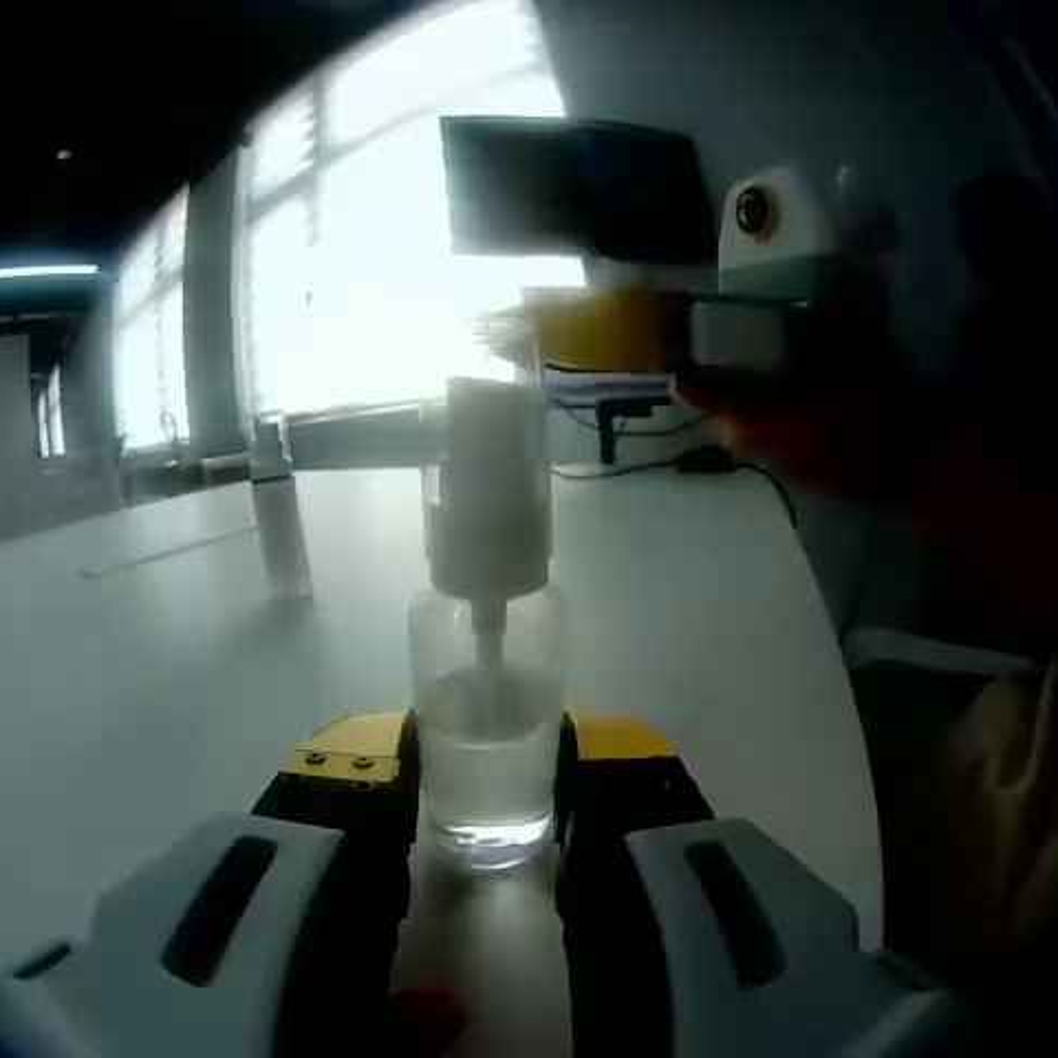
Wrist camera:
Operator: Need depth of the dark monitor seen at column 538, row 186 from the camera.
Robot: 786 mm
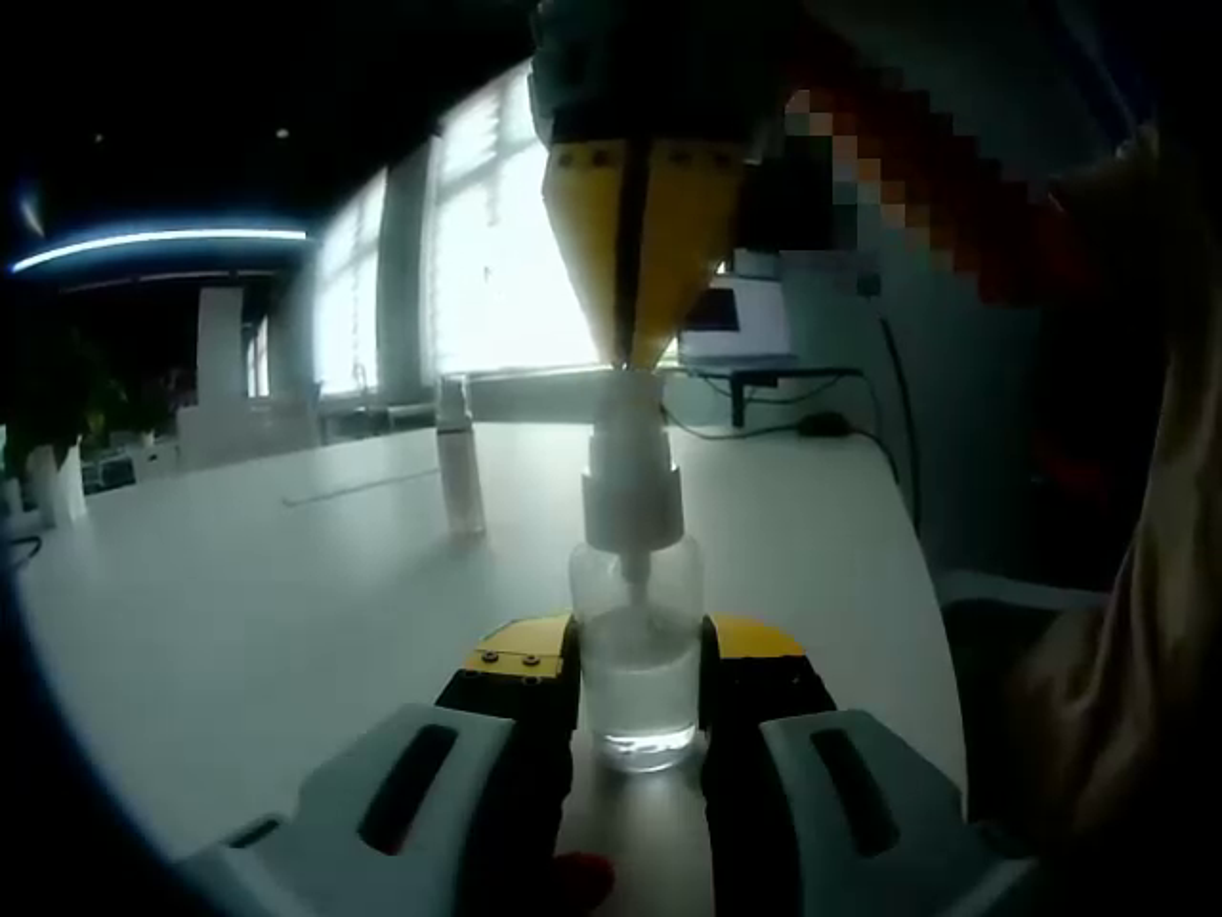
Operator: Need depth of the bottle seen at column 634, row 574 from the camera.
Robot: 84 mm
